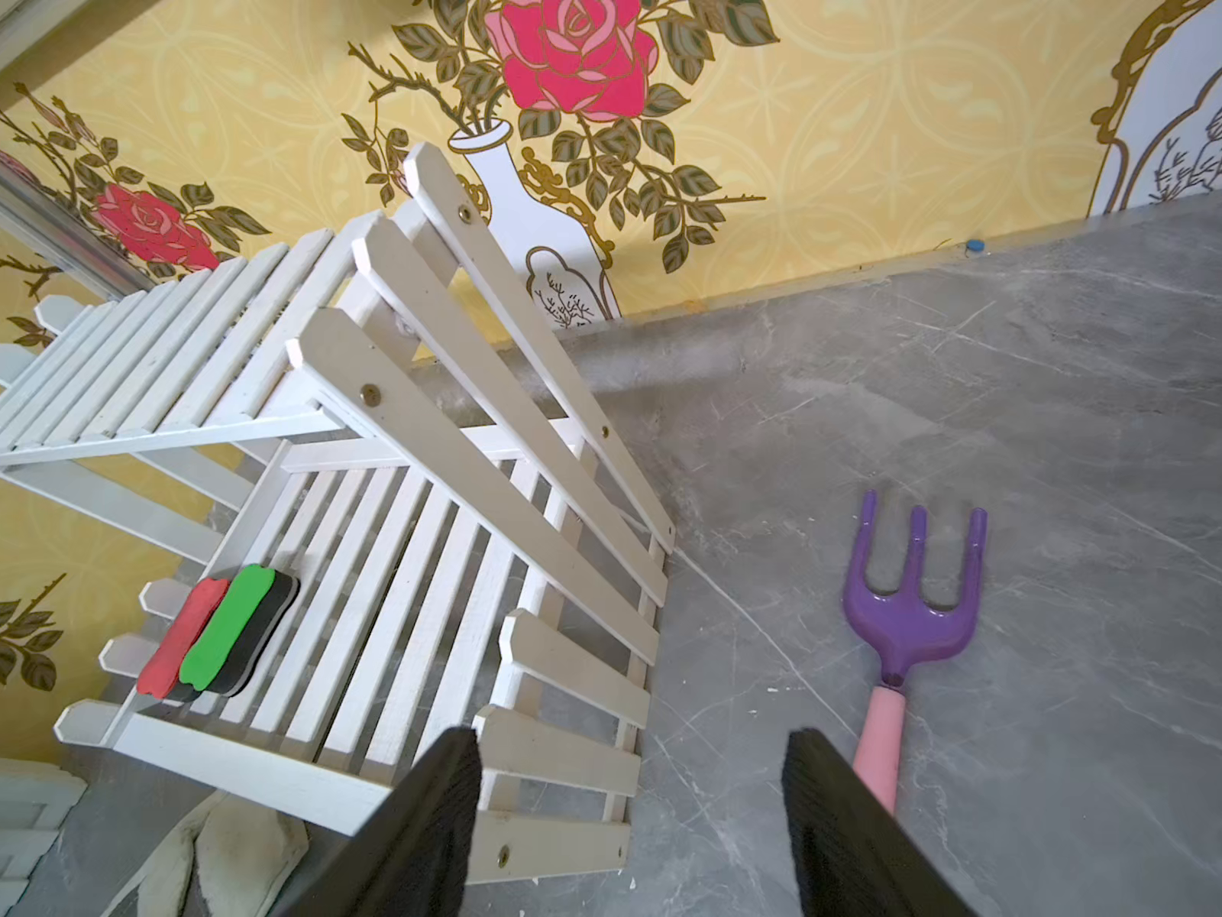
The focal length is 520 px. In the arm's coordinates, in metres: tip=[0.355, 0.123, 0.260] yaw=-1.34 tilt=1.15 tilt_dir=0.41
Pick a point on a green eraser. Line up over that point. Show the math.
Green eraser: pixel (251, 584)
Going straight down, the gripper lands at: (791, 842)
Offset right in the picture ≈ -0.295 m
Offset up in the picture ≈ 0.123 m
Picture right, in the arm's axes = (cos(yaw), sin(yaw)) = (cos(-1.34), sin(-1.34)) = (0.229, -0.973)
Picture up, in the arm's axes = (-sin(yaw), cos(yaw)) = (0.973, 0.229)
Move = offset right · picture right + offset up · picture up = -0.295 · (0.229, -0.973) + 0.123 · (0.973, 0.229) = (0.052, 0.315) m
Target = tip + move = (0.355, 0.123) + (0.052, 0.315) = (0.407, 0.438) m
Length of the move = √(0.052² + 0.315²) = 0.319 m
Already lined up (within 0.02 m)? 0.319 ≥ 0.02, so no
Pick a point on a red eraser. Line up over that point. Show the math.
Red eraser: pixel (160, 673)
Going straight down, the gripper lands at: (791, 842)
Offset right in the picture ≈ -0.345 m
Offset up in the picture ≈ 0.075 m
Picture right, in the arm's axes = (cos(yaw), sin(yaw)) = (cos(-1.34), sin(-1.34)) = (0.229, -0.973)
Picture up, in the arm's axes = (-sin(yaw), cos(yaw)) = (0.973, 0.229)
Move = offset right · picture right + offset up · picture up = -0.345 · (0.229, -0.973) + 0.075 · (0.973, 0.229) = (-0.006, 0.353) m
Target = tip + move = (0.355, 0.123) + (-0.006, 0.353) = (0.349, 0.476) m
Length of the move = √((-0.006)² + 0.353²) = 0.353 m
Already lined up (within 0.02 m)? 0.353 ≥ 0.02, so no
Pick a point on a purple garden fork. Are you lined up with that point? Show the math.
Purple garden fork: pixel (913, 635)
Going straight down, the gripper lands at: (791, 842)
Offset right in the picture ≈ 0.090 m
Offset up in the picture ≈ 0.093 m
Picture right, in the arm's axes = (cos(yaw), sin(yaw)) = (cos(-1.34), sin(-1.34)) = (0.229, -0.973)
Picture up, in the arm's axes = (-sin(yaw), cos(yaw)) = (0.973, 0.229)
Move = offset right · picture right + offset up · picture up = 0.090 · (0.229, -0.973) + 0.093 · (0.973, 0.229) = (0.111, -0.066) m
Target = tip + move = (0.355, 0.123) + (0.111, -0.066) = (0.466, 0.057) m
Length of the move = √(0.111² + (-0.066)²) = 0.129 m
Lined up (within 0.02 m)? 0.129 ≥ 0.02, so no
